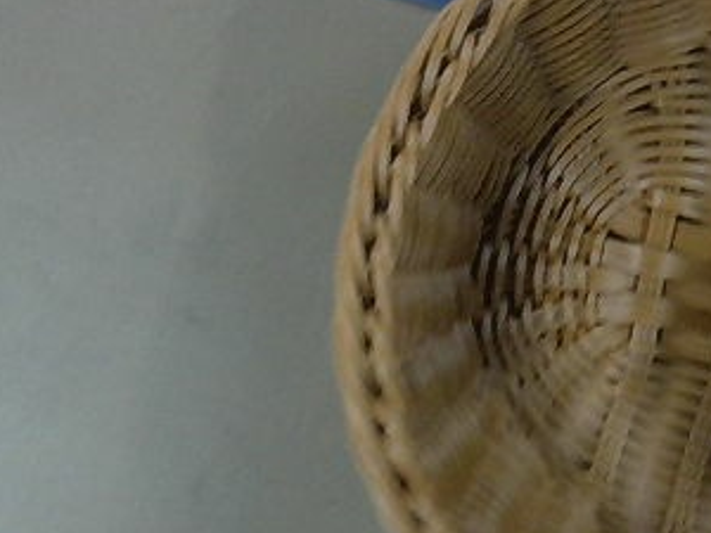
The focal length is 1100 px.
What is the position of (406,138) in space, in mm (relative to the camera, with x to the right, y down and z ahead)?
(13, -33, 287)

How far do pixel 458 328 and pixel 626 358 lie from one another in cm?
5.5

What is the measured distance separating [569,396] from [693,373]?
4.0 centimetres

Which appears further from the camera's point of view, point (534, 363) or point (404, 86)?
point (534, 363)

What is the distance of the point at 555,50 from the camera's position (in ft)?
1.030

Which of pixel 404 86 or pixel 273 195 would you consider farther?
pixel 273 195

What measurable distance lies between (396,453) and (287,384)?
0.272 ft

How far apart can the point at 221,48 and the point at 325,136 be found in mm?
43

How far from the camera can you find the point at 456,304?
0.337 m

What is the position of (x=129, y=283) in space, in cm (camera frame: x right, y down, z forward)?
(-7.3, 0.6, 36.9)

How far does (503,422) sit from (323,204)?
3.58 inches

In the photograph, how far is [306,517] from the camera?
0.366 meters

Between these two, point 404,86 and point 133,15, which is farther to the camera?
point 133,15

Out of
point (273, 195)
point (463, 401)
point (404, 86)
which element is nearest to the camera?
point (404, 86)

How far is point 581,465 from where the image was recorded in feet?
1.133

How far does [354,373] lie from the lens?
29.1cm

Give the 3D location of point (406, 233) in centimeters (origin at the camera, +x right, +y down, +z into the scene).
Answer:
(1.4, -0.9, 29.6)

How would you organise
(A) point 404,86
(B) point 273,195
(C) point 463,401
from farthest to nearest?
(B) point 273,195
(C) point 463,401
(A) point 404,86

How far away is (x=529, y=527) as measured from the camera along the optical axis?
326 mm

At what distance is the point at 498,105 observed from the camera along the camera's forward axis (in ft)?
1.032

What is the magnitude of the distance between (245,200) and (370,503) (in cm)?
10.7

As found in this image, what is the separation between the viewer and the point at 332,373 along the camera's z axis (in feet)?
1.190

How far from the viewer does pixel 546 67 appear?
1.043 ft
